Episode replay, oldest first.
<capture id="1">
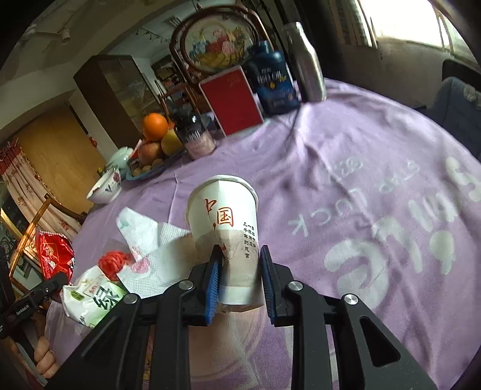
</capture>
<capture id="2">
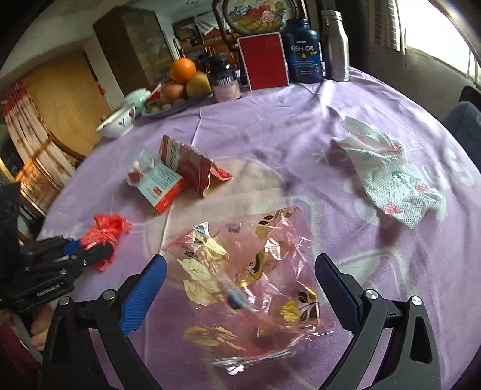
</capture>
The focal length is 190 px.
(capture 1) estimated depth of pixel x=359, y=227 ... 0.142m
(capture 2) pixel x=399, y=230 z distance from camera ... 0.115m
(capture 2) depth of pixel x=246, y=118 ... 0.285m
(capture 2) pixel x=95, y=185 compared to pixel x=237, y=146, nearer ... pixel x=237, y=146
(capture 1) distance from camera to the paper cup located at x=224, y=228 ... 0.117m
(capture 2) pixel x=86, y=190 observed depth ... 0.295m
